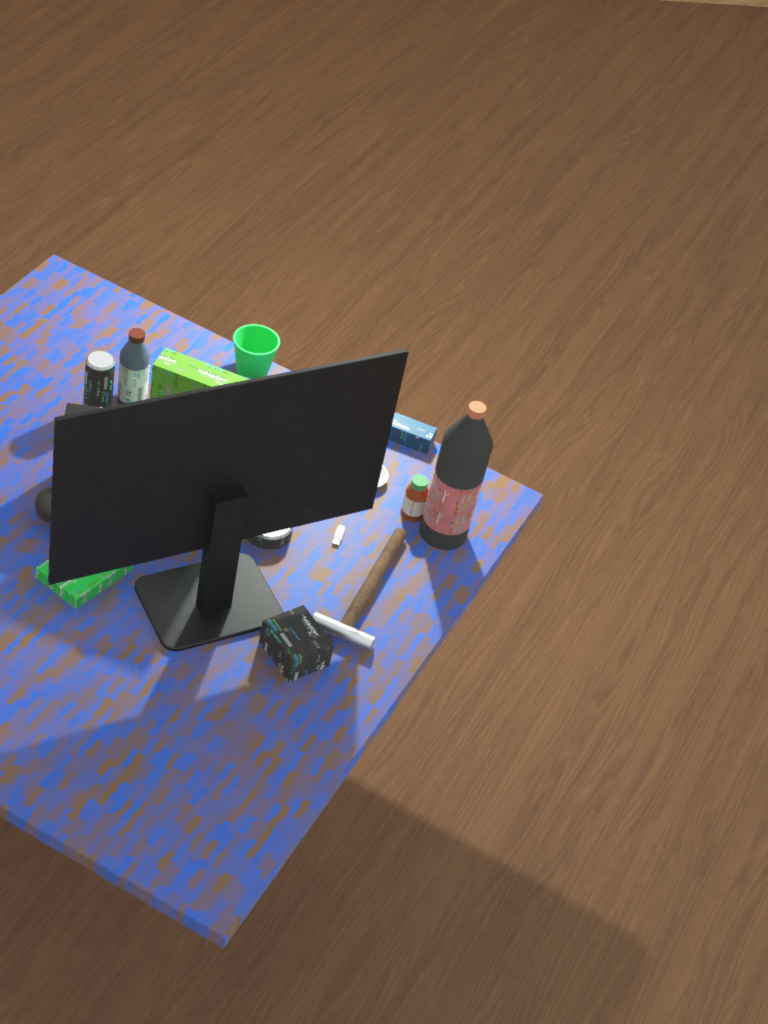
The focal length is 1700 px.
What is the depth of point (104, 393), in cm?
311.0
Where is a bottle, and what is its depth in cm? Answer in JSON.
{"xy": [457, 480], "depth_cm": 295.4}
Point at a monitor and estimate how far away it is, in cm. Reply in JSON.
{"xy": [217, 485], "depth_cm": 268.4}
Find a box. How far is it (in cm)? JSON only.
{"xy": [296, 643], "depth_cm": 279.2}
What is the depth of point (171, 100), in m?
5.190
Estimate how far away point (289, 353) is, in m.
4.452
